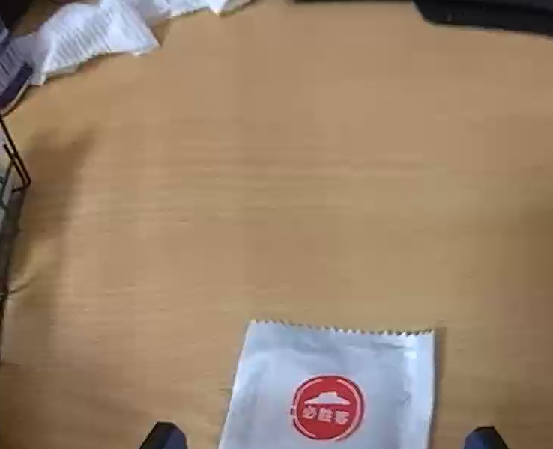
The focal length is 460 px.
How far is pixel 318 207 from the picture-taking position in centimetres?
17.7

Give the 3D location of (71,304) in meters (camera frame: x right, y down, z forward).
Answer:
(-0.080, 0.028, 0.165)

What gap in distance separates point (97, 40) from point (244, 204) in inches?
6.20

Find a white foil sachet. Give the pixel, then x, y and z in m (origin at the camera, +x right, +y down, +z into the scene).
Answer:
(324,428), at (0.014, 0.061, 0.128)

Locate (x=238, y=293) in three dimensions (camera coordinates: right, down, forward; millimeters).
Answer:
(-13, 24, 159)

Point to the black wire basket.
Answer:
(6,218)

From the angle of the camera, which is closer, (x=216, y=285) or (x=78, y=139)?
(x=216, y=285)

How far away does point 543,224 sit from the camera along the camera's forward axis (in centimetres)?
16.4

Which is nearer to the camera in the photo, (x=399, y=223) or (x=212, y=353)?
(x=212, y=353)

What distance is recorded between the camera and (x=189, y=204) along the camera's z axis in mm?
184

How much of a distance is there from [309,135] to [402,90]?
0.055 meters

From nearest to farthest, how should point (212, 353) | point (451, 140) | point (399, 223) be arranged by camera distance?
1. point (212, 353)
2. point (399, 223)
3. point (451, 140)

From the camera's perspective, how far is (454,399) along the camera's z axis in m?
0.130

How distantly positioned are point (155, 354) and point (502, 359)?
0.118m

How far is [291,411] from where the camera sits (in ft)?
0.434

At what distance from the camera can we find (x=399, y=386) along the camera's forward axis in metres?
0.133

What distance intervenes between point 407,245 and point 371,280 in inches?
0.79

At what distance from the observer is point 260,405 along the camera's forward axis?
13.5cm

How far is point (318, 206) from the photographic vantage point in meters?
0.177
